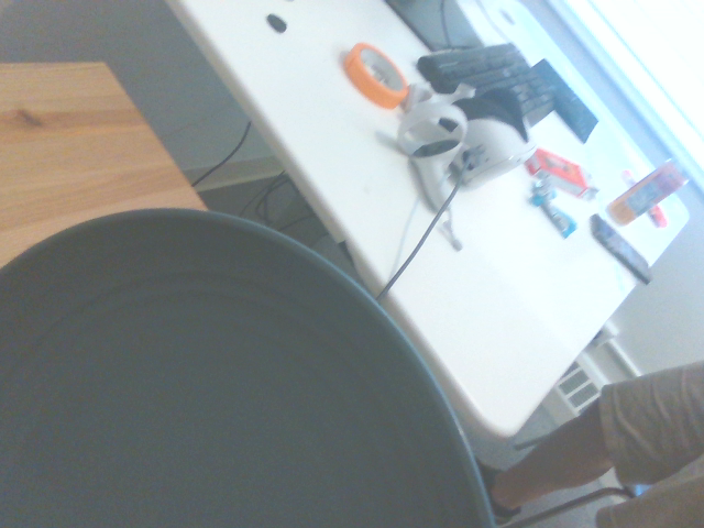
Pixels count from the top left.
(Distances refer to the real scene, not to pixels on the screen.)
[INFO] range point (x=627, y=274) to point (x=317, y=63): 0.67 m
[INFO] point (x=627, y=274) depth: 1.19 m
[INFO] point (x=636, y=174) depth (from camera): 1.56 m
[INFO] more distant of point (x=438, y=232) / point (x=622, y=187): point (x=622, y=187)
[INFO] point (x=635, y=94) or point (x=317, y=63) in front: point (x=317, y=63)
[INFO] camera range to point (x=659, y=25): 1.79 m
